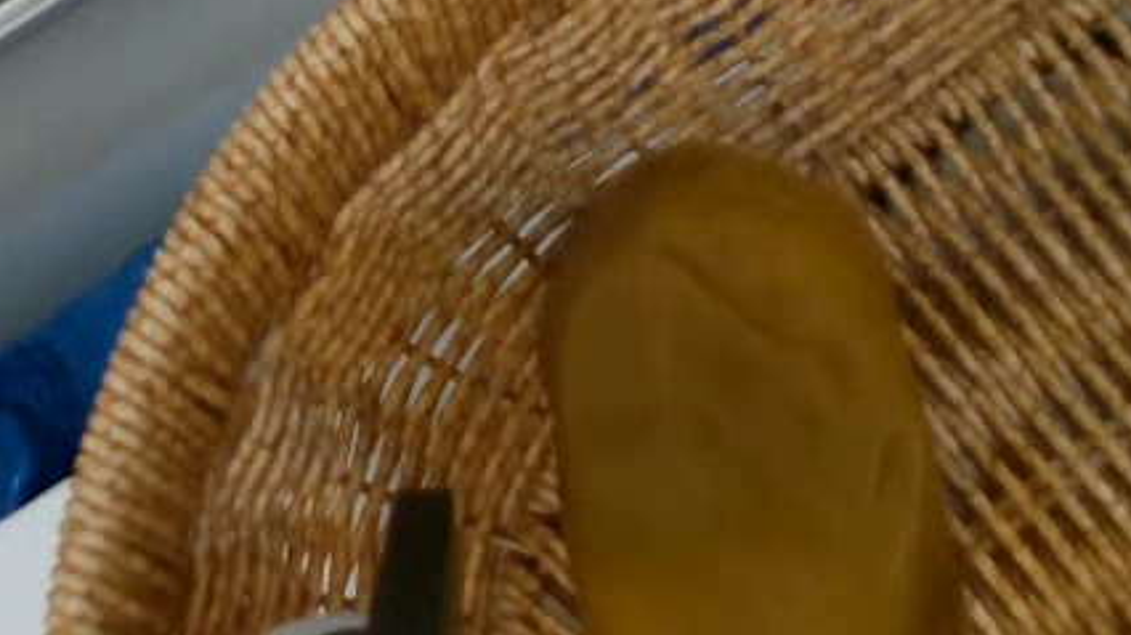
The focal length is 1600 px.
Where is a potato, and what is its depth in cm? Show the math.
Location: (752, 468)
Endpoints: (562, 501), (934, 439)
Apparent span = √((934 - 562)² + (501 - 439)²) = 377 px
Actual span ≈ 5.0 cm
Distance from the camera = focal length · actual span / apparent span = 1600 · 5.0 / 377 = 21.2 cm
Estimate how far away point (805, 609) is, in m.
0.20
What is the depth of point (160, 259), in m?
0.21
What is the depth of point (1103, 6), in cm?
25.7
